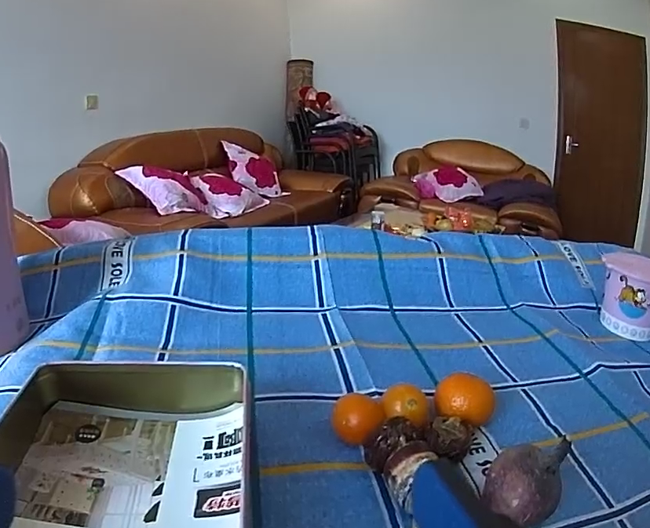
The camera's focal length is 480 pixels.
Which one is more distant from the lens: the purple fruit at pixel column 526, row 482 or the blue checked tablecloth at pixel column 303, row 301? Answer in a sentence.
The blue checked tablecloth lies farther out.
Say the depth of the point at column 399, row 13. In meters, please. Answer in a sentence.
The point at column 399, row 13 sits about 4.1m away.
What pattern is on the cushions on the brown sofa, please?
Large pink floral shapes on a pale background.
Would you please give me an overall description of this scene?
This looks like a living room seen from over a cloth-covered surface, with some fruit, a purple bulb-shaped item and an open metal tin in the foreground. Brown leather-look seating with cushions stands along the pale walls behind, next to some stacked chairs in the corner.
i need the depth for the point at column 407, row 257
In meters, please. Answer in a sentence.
That's 0.6m.
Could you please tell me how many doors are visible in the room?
Just one door.
